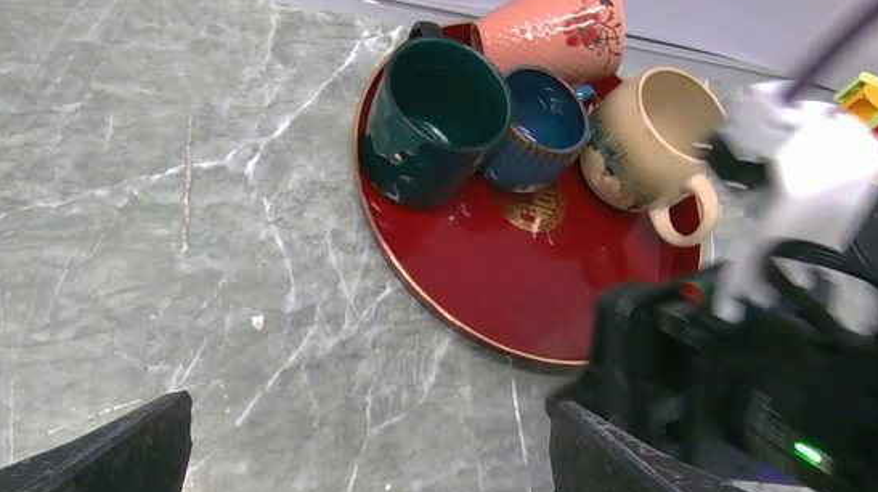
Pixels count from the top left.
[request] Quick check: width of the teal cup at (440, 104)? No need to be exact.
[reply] 8 cm.
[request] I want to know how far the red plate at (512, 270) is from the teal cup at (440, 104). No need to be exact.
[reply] 13 cm.
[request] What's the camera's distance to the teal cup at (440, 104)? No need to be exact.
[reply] 46 cm.
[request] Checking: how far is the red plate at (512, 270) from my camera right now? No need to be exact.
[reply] 48 cm.
